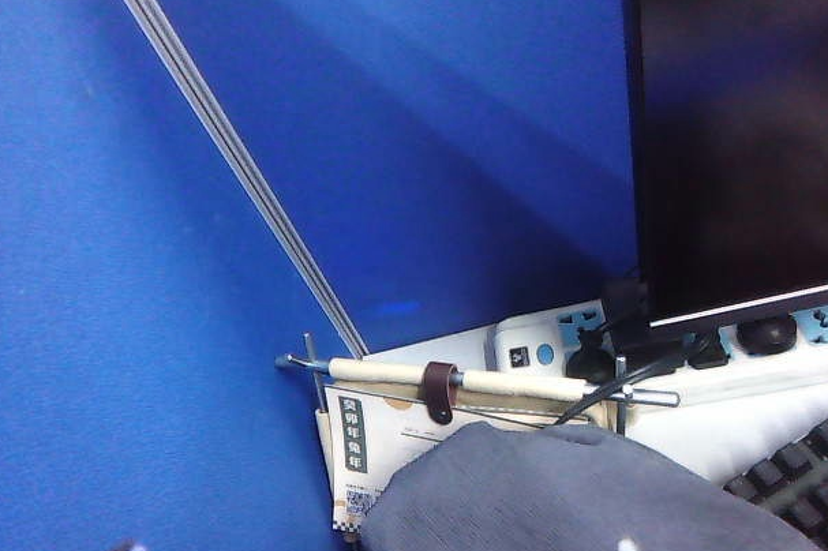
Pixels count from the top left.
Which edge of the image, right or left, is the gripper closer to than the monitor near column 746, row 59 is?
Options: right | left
left
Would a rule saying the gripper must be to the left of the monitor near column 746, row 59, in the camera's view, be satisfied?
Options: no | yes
yes
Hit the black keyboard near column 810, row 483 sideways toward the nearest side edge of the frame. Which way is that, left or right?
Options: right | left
right
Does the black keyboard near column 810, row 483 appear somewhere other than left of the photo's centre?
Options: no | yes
yes
